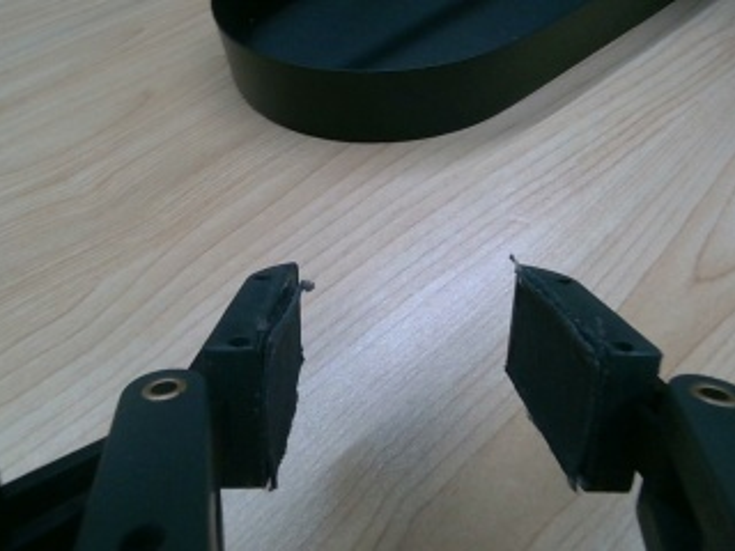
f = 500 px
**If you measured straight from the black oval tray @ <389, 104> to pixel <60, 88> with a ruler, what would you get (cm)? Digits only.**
16.9

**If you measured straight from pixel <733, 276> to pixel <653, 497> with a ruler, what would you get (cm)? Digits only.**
10.9

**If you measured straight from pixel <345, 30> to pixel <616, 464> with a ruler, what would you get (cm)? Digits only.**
23.0

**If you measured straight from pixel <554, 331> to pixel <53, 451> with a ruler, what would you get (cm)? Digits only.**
12.9

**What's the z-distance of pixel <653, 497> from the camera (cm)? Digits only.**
6.8

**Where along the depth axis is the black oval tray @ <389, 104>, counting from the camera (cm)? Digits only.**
18.3

